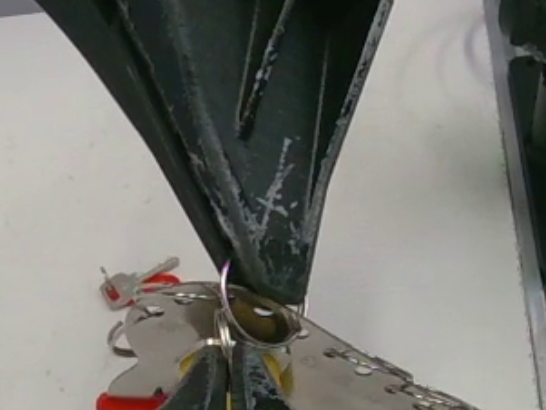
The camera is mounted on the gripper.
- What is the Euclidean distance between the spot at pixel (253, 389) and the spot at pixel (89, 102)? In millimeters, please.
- 516 millimeters
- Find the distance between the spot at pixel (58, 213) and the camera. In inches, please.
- 19.9 inches
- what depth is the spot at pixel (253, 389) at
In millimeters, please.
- 114 millimeters
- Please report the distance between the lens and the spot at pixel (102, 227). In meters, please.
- 0.489 meters
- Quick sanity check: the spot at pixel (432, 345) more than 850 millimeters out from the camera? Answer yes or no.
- no
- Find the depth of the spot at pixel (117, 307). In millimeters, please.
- 435 millimeters
